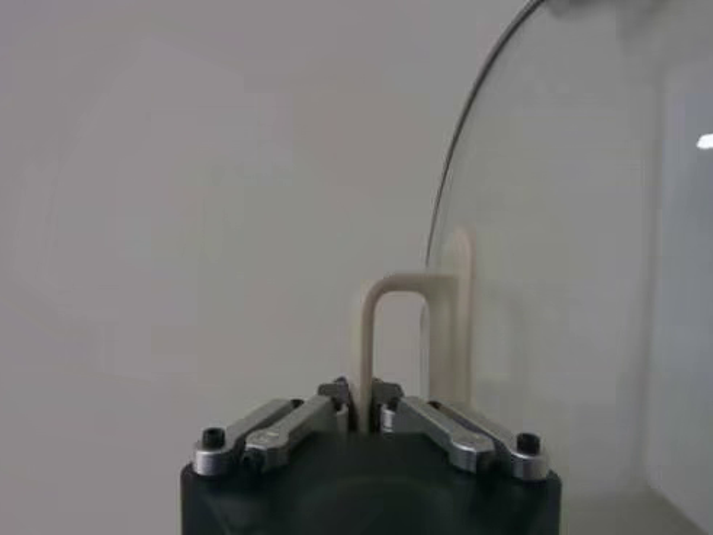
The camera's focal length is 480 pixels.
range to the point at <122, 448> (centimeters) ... 61.0
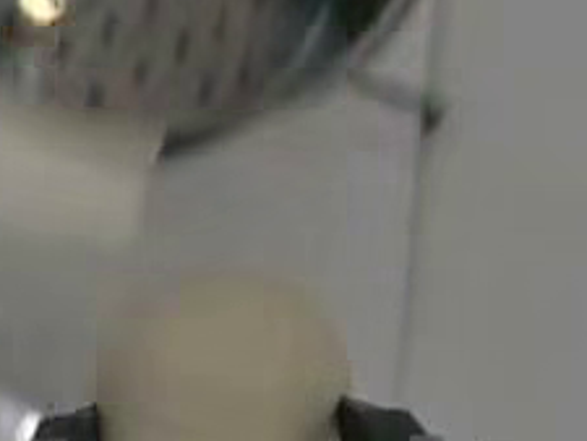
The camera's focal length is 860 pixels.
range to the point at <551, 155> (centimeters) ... 60.9
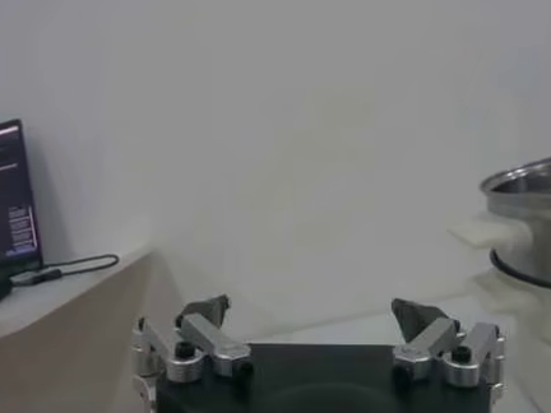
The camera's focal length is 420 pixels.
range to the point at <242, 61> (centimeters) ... 69.7
